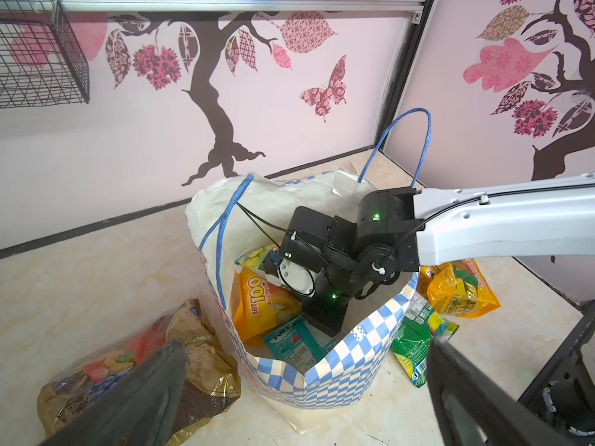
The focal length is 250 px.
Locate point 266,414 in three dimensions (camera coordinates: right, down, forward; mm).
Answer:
(-48, 281, 404)

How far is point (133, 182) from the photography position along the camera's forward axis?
24.48 inches

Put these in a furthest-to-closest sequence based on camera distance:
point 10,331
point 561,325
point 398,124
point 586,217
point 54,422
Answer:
point 398,124, point 561,325, point 10,331, point 54,422, point 586,217

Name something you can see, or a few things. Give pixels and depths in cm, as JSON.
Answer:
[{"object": "crinkly orange packet", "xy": [259, 309], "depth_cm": 46.1}, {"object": "glossy brown-red packet", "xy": [209, 370], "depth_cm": 37.9}, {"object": "teal packet", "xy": [294, 343], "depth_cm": 44.8}]

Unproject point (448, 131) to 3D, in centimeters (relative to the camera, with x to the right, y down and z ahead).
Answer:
(47.4, -27.0, 76.6)

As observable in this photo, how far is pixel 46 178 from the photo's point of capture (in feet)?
1.721

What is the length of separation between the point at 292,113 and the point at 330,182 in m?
0.415

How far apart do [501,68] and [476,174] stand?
0.262 meters

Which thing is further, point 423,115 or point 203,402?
point 423,115

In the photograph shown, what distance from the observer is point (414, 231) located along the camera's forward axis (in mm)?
239

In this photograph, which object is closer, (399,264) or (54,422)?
(399,264)

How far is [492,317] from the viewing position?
0.540m

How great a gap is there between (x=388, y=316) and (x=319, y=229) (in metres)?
0.116

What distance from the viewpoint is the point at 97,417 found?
0.206 feet

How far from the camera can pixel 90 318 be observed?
0.475 metres

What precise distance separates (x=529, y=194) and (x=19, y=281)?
2.703ft

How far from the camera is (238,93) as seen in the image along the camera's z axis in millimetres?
622

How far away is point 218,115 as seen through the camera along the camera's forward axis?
0.631m
